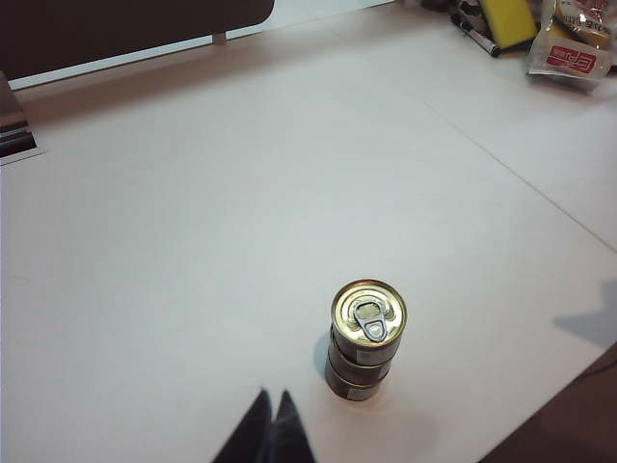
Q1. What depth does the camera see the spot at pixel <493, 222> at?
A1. 52.4 cm

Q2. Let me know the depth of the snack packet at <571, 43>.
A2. 69.7 cm

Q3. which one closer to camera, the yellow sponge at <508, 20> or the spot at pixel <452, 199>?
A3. the spot at pixel <452, 199>

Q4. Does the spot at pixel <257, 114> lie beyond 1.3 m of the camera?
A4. no

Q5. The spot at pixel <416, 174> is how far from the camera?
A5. 57.2 cm

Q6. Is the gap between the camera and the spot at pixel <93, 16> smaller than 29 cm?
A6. no

